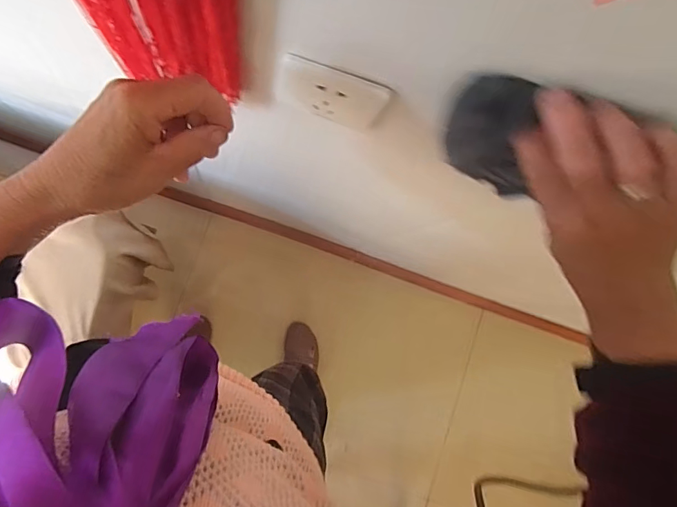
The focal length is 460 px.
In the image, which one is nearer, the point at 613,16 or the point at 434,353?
the point at 613,16

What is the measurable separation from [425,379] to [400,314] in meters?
0.194

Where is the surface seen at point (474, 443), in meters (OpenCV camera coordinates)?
(0.337, 0.489, 1.283)

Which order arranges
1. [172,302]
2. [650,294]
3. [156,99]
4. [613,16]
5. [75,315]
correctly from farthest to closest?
[172,302] → [75,315] → [650,294] → [613,16] → [156,99]

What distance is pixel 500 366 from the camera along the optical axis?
1.288m

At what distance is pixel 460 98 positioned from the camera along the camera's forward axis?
30.9 cm

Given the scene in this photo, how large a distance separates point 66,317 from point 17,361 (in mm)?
336

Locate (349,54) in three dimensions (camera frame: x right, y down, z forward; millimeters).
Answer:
(6, -144, 326)

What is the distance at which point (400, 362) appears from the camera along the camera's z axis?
1.417 meters

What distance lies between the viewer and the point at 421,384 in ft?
4.541

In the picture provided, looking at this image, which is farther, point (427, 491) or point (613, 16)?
point (427, 491)

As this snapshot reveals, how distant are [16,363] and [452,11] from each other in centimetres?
46.6

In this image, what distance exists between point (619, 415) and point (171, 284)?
39.96 inches

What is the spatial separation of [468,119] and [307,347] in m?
0.975

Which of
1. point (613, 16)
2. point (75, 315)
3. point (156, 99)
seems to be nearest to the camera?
point (156, 99)

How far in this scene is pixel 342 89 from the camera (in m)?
0.351

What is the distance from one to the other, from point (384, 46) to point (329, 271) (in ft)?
4.202

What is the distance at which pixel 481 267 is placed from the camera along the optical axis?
51.93 inches

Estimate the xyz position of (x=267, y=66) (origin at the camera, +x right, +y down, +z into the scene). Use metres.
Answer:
(-0.059, -0.153, 0.357)

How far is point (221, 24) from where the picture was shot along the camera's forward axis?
27.6cm

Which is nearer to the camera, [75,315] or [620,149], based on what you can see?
[620,149]

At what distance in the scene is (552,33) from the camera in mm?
297

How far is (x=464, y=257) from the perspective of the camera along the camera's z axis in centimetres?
134.5
